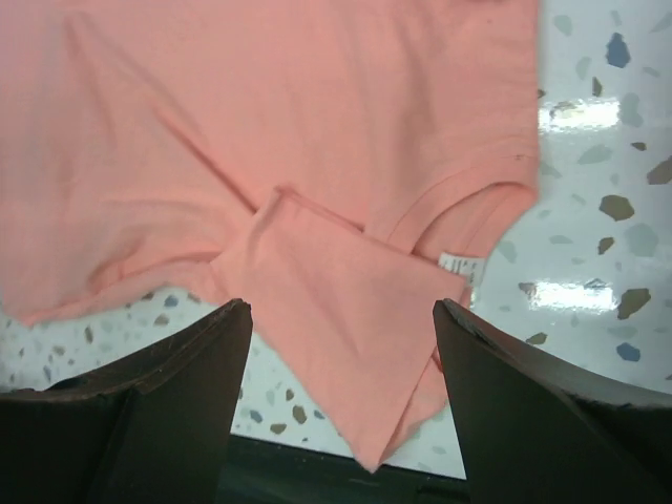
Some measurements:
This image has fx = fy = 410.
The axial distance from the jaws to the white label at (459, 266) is 4.5 inches.
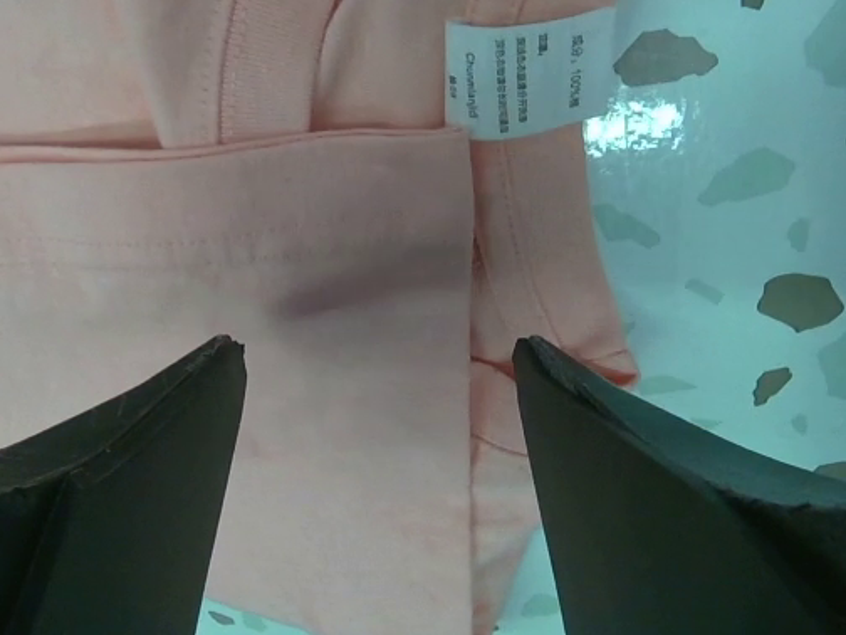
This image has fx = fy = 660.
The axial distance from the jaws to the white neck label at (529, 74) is 1.5 inches.
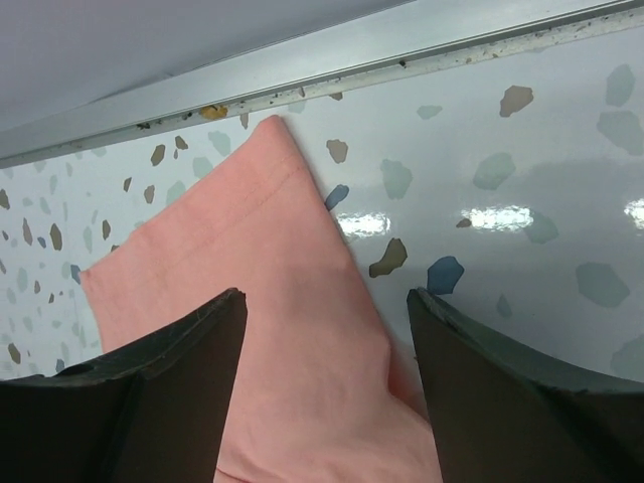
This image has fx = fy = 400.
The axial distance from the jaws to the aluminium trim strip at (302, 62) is 3.4 inches.
